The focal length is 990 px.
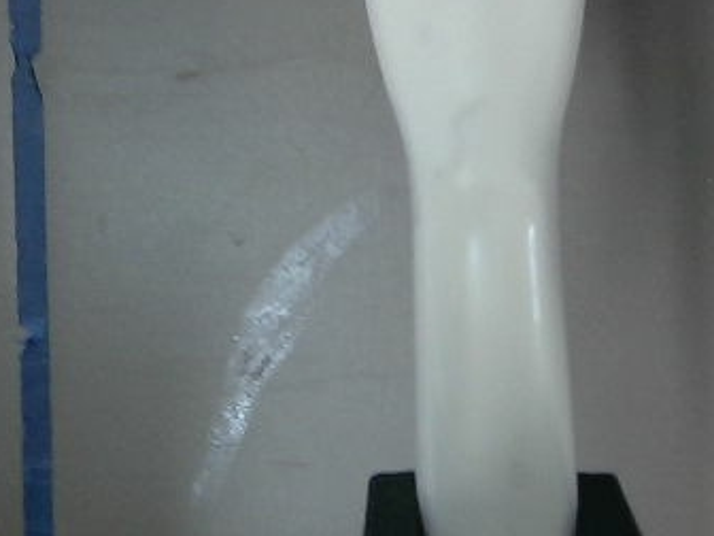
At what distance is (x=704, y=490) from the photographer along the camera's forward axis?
0.314 metres

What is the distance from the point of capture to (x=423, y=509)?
146 millimetres

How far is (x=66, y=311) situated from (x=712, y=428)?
20.8 centimetres

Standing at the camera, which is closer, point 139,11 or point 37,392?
point 139,11

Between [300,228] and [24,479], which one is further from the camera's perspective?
[24,479]

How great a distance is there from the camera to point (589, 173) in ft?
0.972

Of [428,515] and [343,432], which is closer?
[428,515]

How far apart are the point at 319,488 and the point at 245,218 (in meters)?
0.091

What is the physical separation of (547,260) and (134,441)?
0.221 meters

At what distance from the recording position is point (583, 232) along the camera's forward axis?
30.0cm

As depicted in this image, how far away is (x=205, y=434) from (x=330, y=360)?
4.8 cm

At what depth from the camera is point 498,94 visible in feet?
0.470

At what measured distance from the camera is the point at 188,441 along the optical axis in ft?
1.087

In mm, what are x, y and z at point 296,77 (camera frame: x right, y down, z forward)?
(-19, -58, 301)

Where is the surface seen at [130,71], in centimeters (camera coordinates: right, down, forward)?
(-7.0, -6.1, 30.6)

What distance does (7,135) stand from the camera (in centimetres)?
31.5

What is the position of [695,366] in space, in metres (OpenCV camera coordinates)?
(0.105, 0.031, 0.306)

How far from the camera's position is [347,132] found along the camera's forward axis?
11.92 inches

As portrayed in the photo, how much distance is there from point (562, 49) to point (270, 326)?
0.623 ft

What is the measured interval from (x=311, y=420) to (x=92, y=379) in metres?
0.072

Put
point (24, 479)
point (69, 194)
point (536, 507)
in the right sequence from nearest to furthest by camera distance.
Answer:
point (536, 507) → point (69, 194) → point (24, 479)

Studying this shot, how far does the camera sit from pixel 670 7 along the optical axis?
0.929 ft

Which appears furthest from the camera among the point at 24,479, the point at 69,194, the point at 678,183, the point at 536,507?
the point at 24,479
